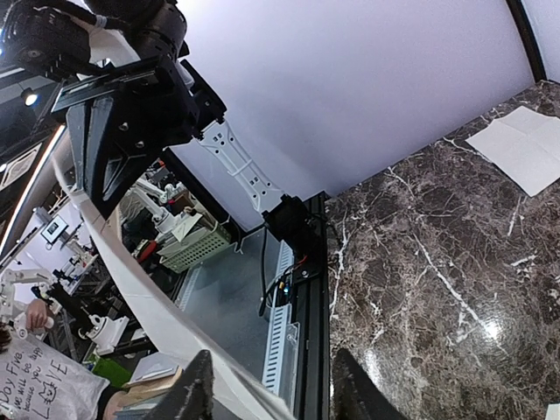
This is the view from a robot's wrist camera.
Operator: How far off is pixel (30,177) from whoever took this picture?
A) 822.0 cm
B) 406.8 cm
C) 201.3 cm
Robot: B)
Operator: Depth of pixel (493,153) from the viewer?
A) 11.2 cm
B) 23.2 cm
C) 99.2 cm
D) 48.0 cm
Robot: D)
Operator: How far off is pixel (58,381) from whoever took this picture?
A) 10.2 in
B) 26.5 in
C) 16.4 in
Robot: B)
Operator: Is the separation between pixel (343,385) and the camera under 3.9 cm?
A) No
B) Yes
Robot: A)
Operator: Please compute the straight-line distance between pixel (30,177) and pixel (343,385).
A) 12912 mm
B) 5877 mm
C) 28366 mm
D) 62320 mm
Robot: B)
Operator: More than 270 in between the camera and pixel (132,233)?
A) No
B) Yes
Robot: A)
